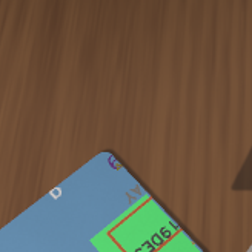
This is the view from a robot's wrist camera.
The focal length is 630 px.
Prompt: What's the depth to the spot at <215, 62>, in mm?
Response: 224

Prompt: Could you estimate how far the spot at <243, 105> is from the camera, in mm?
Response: 213

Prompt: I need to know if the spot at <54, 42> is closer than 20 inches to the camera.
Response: Yes.

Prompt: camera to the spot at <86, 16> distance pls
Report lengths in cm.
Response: 24.4

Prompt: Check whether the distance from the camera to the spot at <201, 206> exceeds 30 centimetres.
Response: No.

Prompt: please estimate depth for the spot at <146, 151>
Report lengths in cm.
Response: 21.1

